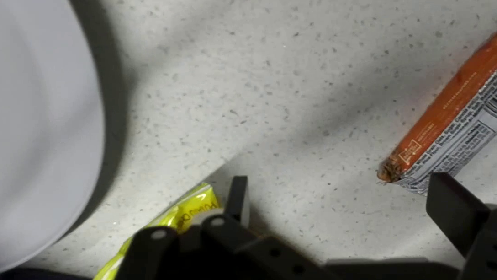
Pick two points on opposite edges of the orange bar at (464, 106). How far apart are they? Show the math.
True span: about 4.2 cm
Edge pixels: (444, 87), (495, 136)
Span in the image = sqrt((495 - 444)^2 + (136 - 87)^2) = 71 px
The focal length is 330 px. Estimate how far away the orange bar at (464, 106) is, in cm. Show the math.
Distance from the camera = focal length * true span / span in the image = 330 * 4.2 / 71 = 19.5 cm
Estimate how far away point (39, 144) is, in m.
0.190
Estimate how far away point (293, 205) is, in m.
0.241
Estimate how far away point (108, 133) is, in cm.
19.6
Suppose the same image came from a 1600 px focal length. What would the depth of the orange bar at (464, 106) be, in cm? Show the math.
Distance from the camera = focal length * true span / span in the image = 1600 * 4.2 / 71 = 94.6 cm
